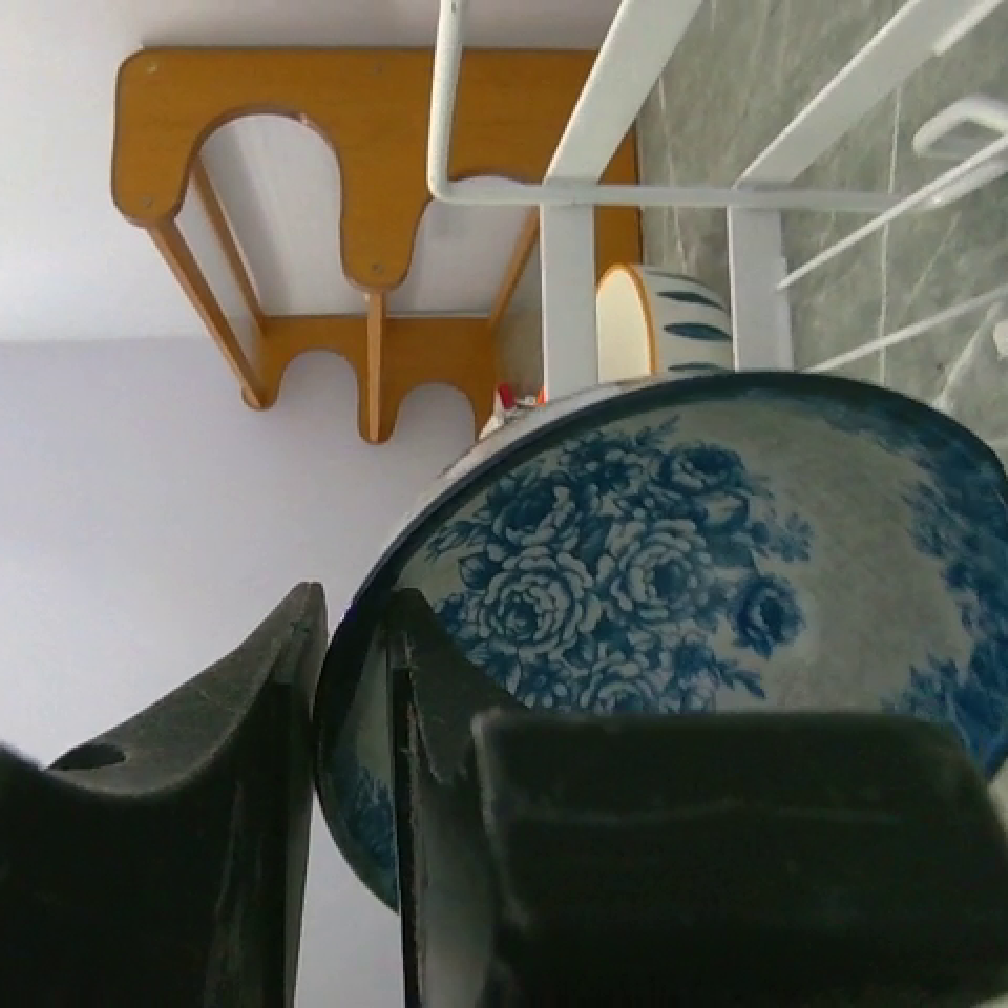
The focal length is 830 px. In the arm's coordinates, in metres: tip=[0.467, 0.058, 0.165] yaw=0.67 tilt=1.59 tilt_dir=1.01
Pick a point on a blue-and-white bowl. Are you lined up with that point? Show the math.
Blue-and-white bowl: pixel (759, 540)
Spot straight below the gripper: (922, 603)
Offset right in the image ≈ 0.013 m (measured in the arm's xy plane; from this camera angle, the point appears left of the landing spot)
Offset up in the image ≈ 0.005 m
Image right, in the arm's axes = (cos(yaw), sin(yaw)) = (cos(0.67), sin(0.67)) = (0.784, 0.621)
Image up, in the arm's axes = (-sin(yaw), cos(yaw)) = (-0.621, 0.784)
Move = offset right × image right + offset up × image up = 0.013 × (0.784, 0.621) + 0.005 × (-0.621, 0.784) = (0.007, 0.012) m
Target = tip + move = (0.467, 0.058) + (0.007, 0.012) = (0.474, 0.070) m
Length of the move = √(0.007² + 0.012²) = 0.014 m
Lined up (within 0.02 m)? 0.014 < 0.02, so yes
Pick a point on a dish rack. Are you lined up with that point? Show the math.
Dish rack: pixel (641, 40)
Spot straight below the gripper: (922, 603)
Offset right in the image ≈ 0.105 m (measured in the arm's xy plane; from this camera angle, the point appears left of the landing spot)
Offset up in the image ≈ -0.027 m (measured in the arm's xy plane; from this camera angle, the point appears above the landing spot)
Image right, in the arm's axes = (cos(yaw), sin(yaw)) = (cos(0.67), sin(0.67)) = (0.784, 0.621)
Image up, in the arm's axes = (-sin(yaw), cos(yaw)) = (-0.621, 0.784)
Move = offset right × image right + offset up × image up = 0.105 × (0.784, 0.621) + (-0.027) × (-0.621, 0.784) = (0.099, 0.044) m
Target = tip + move = (0.467, 0.058) + (0.099, 0.044) = (0.566, 0.102) m
Length of the move = √(0.099² + 0.044²) = 0.108 m
Lined up (within 0.02 m)? 0.108 ≥ 0.02, so no
